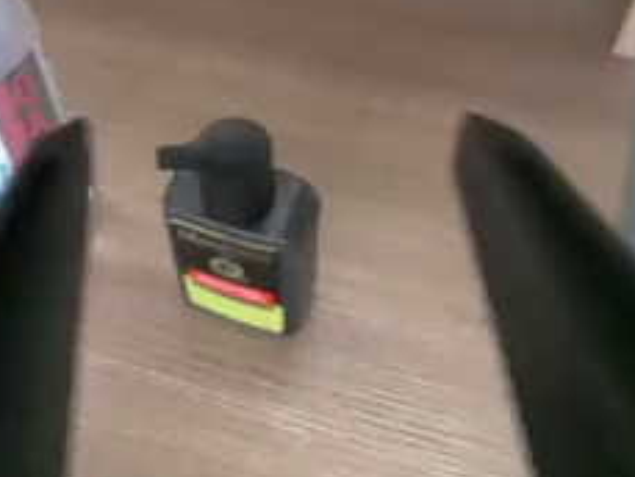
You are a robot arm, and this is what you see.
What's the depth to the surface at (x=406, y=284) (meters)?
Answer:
0.489
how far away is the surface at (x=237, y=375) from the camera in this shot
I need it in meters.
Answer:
0.461
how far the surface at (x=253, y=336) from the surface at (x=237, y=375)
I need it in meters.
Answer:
0.022
